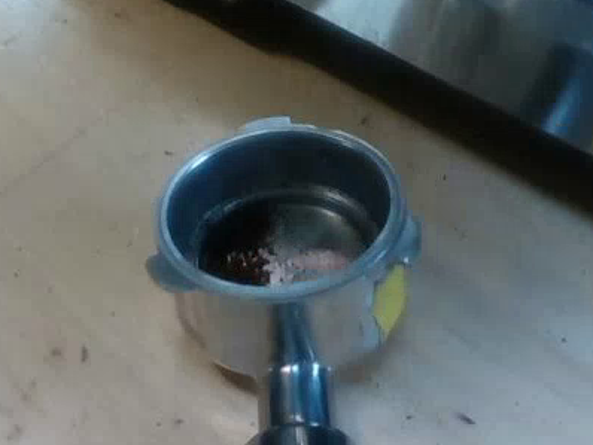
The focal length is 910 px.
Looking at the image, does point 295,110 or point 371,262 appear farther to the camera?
point 295,110

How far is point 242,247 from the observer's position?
23.4cm

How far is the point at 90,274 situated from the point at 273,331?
0.071m

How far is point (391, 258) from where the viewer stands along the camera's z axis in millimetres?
201

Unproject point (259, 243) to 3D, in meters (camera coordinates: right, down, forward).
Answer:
(-0.009, 0.005, 0.235)

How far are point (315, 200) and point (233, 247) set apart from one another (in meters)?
0.026

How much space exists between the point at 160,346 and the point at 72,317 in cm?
2.6

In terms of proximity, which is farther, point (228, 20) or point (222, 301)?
point (228, 20)

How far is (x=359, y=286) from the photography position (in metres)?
0.197

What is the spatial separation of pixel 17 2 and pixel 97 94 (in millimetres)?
61

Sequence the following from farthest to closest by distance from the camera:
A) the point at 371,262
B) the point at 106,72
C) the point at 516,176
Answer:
the point at 106,72 → the point at 516,176 → the point at 371,262

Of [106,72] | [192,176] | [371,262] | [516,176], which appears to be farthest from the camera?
[106,72]

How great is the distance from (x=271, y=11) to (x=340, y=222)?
0.098 meters

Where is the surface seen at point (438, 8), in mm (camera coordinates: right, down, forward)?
(39, -59, 258)

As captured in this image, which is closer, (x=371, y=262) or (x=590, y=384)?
(x=371, y=262)

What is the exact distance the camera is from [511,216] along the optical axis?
0.266 meters

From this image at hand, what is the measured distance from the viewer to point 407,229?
0.688ft

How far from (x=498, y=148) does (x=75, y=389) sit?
0.147 meters

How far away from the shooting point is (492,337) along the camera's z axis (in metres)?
0.238

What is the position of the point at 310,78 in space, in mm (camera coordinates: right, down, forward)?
(5, -48, 306)

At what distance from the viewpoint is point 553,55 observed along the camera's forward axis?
0.243 meters

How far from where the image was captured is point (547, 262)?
255 mm

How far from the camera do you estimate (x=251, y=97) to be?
0.299 metres
